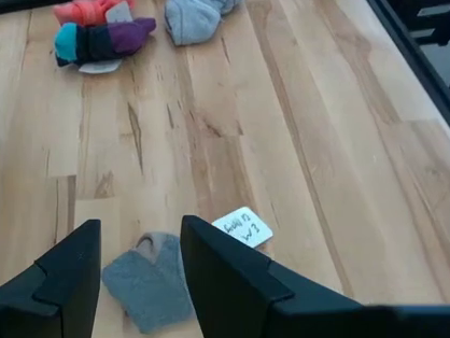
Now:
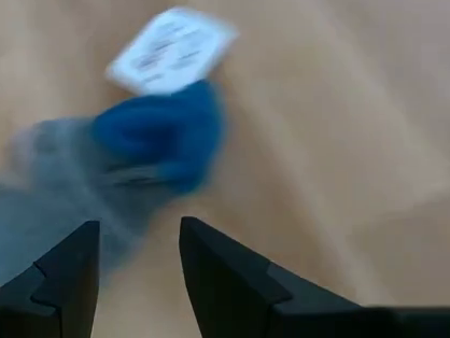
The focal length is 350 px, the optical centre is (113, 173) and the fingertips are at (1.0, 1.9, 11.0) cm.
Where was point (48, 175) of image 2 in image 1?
[168, 261]
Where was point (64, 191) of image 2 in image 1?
[175, 271]
